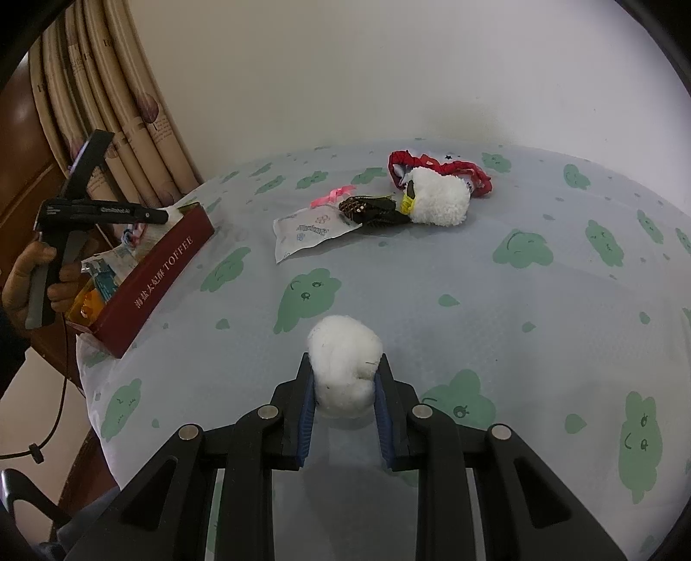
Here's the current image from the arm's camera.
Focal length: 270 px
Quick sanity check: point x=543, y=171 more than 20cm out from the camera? Yes
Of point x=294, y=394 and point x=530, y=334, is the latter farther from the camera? Yes
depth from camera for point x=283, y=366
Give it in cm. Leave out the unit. 16.2
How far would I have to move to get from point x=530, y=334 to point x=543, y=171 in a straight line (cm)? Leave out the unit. 28.1
